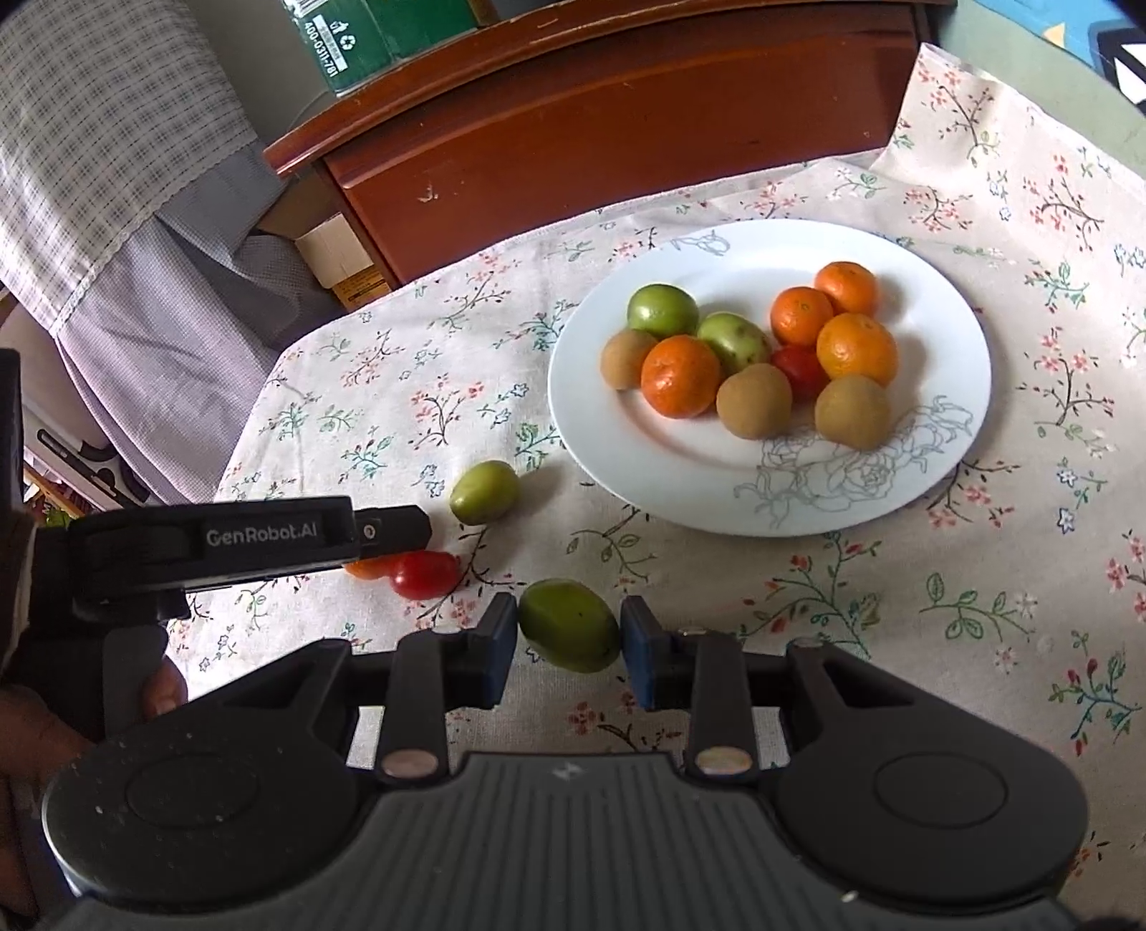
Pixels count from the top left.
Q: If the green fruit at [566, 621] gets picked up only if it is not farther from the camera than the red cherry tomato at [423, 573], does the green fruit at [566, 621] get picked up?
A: yes
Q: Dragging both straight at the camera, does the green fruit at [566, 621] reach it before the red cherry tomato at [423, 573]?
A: yes
